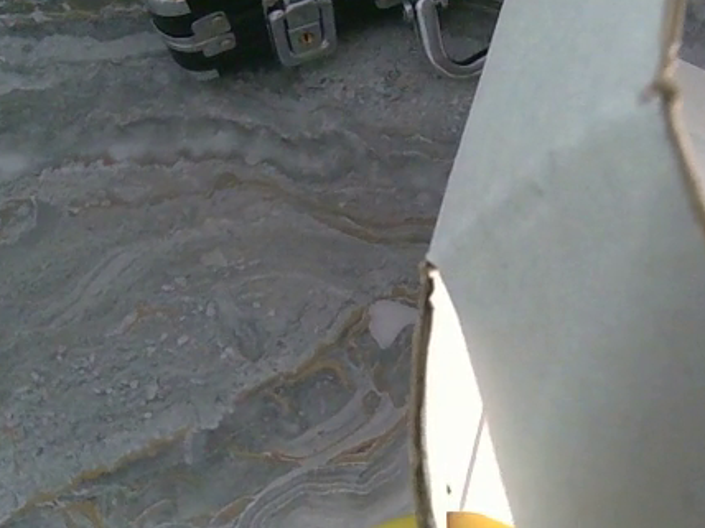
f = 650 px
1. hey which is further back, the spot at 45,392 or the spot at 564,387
The spot at 45,392.
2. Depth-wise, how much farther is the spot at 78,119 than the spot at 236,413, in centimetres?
4 cm.
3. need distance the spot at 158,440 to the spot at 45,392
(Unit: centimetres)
5 cm.
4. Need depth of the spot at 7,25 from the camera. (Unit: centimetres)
31 cm.
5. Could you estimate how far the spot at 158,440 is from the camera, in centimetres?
25 cm.
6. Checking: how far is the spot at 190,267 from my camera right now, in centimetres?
27 cm.
